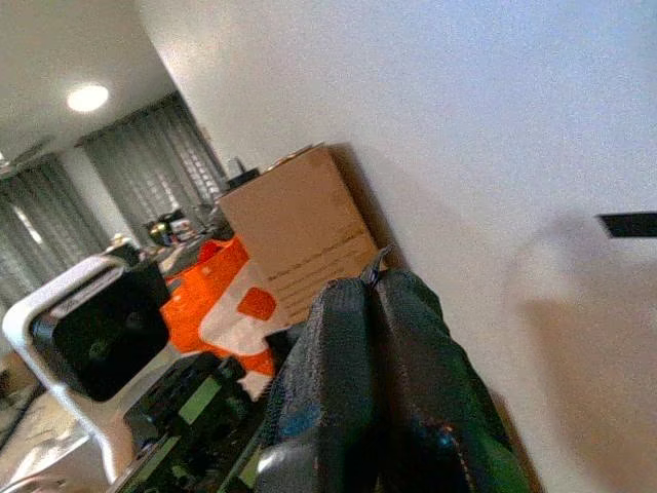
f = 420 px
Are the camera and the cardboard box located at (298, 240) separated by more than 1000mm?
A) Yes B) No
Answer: B
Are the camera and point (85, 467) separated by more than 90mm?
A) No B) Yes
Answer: B
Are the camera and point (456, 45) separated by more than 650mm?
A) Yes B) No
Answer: B
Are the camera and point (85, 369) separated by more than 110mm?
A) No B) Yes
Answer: B
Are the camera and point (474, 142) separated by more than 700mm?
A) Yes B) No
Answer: B
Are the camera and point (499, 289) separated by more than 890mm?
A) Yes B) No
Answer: B
